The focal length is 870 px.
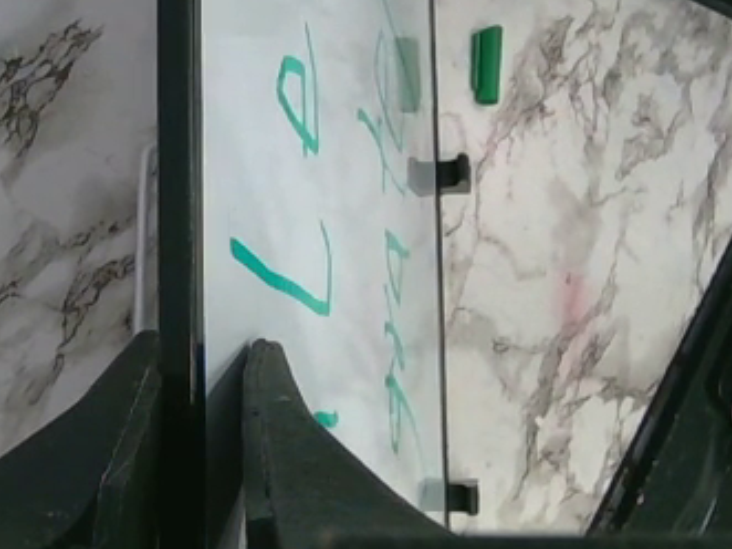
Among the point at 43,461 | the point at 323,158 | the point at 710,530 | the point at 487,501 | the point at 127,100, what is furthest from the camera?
the point at 710,530

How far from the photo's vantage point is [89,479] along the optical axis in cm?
8.3

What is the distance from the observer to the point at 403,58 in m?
0.326

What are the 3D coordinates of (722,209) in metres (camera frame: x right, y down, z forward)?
(0.241, -0.045, 0.632)

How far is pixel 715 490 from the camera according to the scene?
0.596m

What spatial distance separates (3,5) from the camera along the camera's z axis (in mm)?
298

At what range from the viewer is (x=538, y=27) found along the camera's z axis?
508 mm

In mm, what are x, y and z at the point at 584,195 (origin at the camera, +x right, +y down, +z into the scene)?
(126, -46, 529)

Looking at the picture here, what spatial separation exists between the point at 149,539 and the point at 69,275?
22.0 centimetres

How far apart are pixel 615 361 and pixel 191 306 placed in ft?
1.494

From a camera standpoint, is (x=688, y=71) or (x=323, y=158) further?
(x=688, y=71)

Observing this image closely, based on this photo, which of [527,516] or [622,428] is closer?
[527,516]

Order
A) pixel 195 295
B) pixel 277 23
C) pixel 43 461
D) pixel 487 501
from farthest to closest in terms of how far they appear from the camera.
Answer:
pixel 487 501 > pixel 277 23 > pixel 195 295 > pixel 43 461

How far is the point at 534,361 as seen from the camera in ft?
1.607

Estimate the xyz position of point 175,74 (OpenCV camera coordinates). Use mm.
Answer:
(-28, -29, 123)

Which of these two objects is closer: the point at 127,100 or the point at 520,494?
the point at 127,100

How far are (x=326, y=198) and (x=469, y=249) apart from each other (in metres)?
0.265

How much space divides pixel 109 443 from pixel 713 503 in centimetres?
57.5

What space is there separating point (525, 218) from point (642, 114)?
0.138 m

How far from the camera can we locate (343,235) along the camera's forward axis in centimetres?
21.5

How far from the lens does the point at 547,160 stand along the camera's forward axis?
0.507 meters

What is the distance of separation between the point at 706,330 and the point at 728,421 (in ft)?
0.207

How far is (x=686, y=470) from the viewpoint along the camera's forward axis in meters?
0.576
